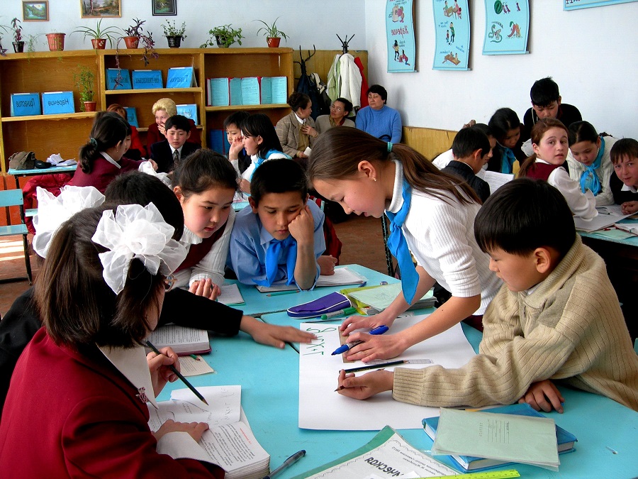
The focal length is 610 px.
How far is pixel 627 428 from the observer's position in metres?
1.13

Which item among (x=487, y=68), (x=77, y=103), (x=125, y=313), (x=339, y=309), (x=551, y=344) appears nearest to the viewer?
(x=125, y=313)

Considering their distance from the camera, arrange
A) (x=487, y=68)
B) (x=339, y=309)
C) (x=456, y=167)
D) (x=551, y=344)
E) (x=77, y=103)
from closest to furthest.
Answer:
(x=551, y=344), (x=339, y=309), (x=456, y=167), (x=487, y=68), (x=77, y=103)

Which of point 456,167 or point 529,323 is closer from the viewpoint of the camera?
point 529,323

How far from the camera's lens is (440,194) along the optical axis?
1544mm

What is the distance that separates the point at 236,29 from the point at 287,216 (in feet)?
17.8

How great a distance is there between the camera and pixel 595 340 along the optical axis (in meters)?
1.20

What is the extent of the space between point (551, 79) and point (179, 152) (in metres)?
2.90

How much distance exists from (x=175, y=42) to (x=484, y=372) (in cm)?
608

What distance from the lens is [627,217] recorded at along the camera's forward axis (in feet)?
10.2

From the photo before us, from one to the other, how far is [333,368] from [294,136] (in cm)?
538

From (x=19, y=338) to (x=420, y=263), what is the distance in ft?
3.39

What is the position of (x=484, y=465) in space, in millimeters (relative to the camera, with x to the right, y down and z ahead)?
(270, 369, 998)

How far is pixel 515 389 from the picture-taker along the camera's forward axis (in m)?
1.21

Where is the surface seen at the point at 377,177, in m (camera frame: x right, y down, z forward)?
(0.15, -0.16, 1.58)

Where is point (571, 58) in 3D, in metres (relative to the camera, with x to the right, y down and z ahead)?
(1.85, -1.32, 4.48)

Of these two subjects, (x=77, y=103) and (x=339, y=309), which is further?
(x=77, y=103)

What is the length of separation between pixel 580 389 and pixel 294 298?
0.95m

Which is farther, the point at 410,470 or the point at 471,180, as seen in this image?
the point at 471,180

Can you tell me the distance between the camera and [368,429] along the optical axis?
3.76 feet

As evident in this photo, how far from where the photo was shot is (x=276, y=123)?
23.2 feet

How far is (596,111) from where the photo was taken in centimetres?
430

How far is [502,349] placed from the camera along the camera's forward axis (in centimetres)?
129
